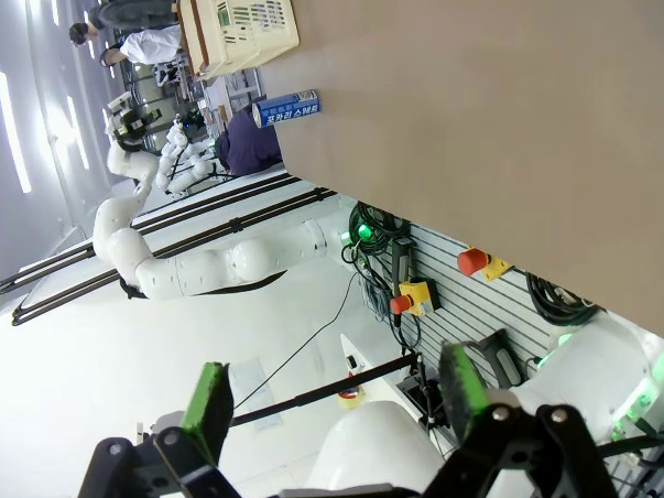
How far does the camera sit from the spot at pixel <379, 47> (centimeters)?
approximately 51.7 centimeters
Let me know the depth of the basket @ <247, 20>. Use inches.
approximately 27.7 inches
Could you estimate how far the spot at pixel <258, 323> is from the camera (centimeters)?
approximately 179.1 centimeters
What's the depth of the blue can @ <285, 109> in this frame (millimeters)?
approximately 772 millimeters
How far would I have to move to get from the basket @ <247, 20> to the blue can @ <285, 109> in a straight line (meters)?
approximately 0.208 meters
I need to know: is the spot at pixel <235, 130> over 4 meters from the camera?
no
